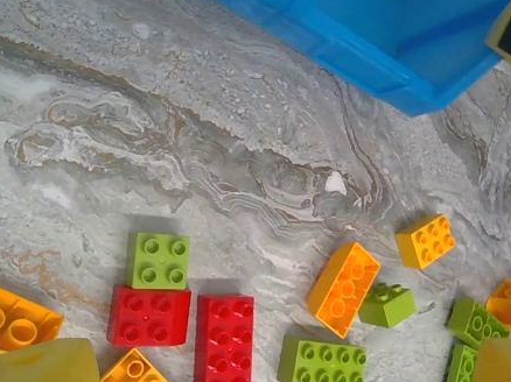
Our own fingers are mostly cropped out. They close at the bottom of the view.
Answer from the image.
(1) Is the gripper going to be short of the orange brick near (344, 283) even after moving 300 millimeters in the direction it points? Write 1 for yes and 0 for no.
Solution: 0
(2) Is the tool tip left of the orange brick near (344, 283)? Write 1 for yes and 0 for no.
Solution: 1
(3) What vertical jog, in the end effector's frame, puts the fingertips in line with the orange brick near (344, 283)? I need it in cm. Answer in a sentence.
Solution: The up/down move of the end effector in its own frame that lines it up with the orange brick near (344, 283) is 13 centimeters down.
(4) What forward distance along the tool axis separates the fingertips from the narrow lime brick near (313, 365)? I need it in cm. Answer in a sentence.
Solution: The forward distance from the fingertips along the tool axis to the narrow lime brick near (313, 365) is 16 centimeters.
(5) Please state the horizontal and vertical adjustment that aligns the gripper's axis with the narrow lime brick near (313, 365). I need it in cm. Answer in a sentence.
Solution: In gripper coordinates, pointing the fingers straight at the narrow lime brick near (313, 365) calls for a shift of 2 centimeters right and 17 centimeters down.
